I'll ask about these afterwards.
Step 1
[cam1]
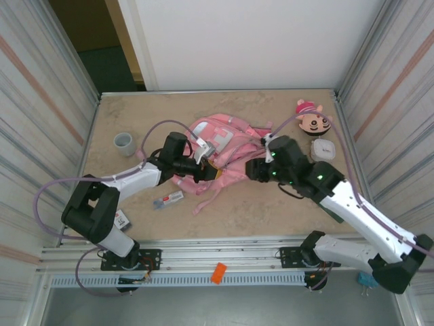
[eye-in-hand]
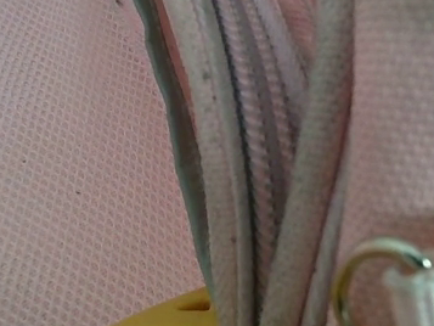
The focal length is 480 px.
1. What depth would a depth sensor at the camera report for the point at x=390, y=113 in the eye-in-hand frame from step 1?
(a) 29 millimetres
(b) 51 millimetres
(b)
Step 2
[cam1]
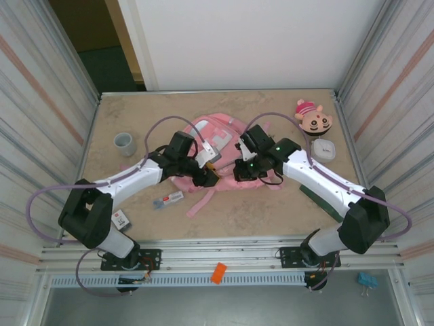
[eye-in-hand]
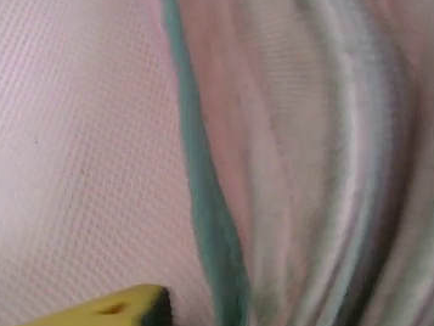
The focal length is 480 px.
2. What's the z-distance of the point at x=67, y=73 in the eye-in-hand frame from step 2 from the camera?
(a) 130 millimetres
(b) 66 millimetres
(a)
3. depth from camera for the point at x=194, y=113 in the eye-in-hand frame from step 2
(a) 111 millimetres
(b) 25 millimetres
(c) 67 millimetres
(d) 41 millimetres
(a)
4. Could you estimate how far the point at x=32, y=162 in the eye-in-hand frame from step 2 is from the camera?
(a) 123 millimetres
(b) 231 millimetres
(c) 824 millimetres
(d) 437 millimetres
(a)
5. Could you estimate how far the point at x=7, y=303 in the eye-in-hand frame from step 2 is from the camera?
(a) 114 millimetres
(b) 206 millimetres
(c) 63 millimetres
(a)
